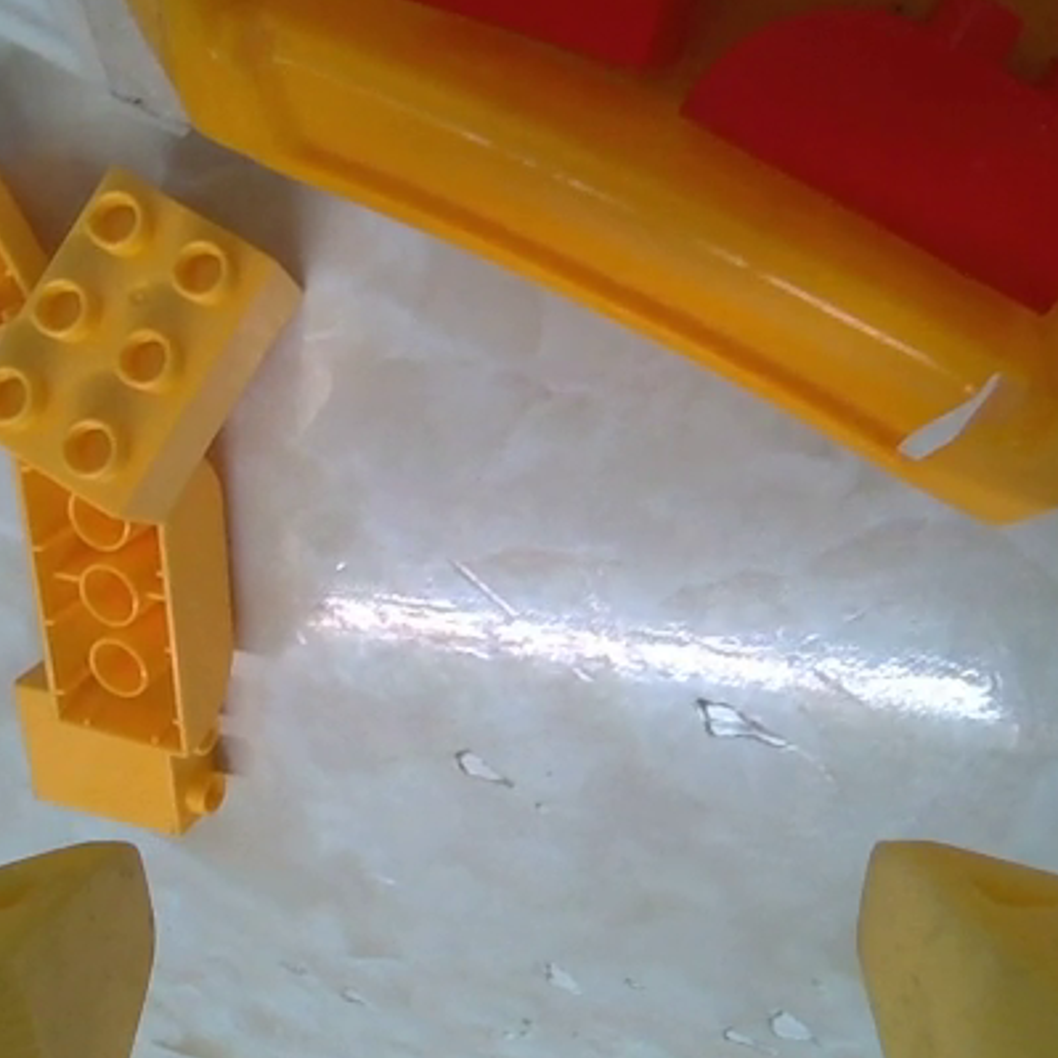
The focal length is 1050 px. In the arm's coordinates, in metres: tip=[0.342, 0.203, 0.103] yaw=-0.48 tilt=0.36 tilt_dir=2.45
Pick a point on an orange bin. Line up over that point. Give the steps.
Orange bin: pixel (656, 210)
Spot straight below the gripper: (691, 517)
Offset right in the image ≈ 0.000 m
Offset up in the image ≈ 0.054 m
Image right, in the arm's axes = (cos(yaw), sin(yaw)) = (cos(-0.48), sin(-0.48)) = (0.887, -0.462)
Image up, in the arm's axes = (-sin(yaw), cos(yaw)) = (0.462, 0.887)
Move = offset right × image right + offset up × image up = 0.000 × (0.887, -0.462) + 0.054 × (0.462, 0.887) = (0.025, 0.048) m
Goal = tip + move = (0.342, 0.203) + (0.025, 0.048) = (0.367, 0.251) m
Length of the move = √(0.025² + 0.048²) = 0.054 m
Lined up before the move (within 0.02 m)? 0.054 ≥ 0.02, so no
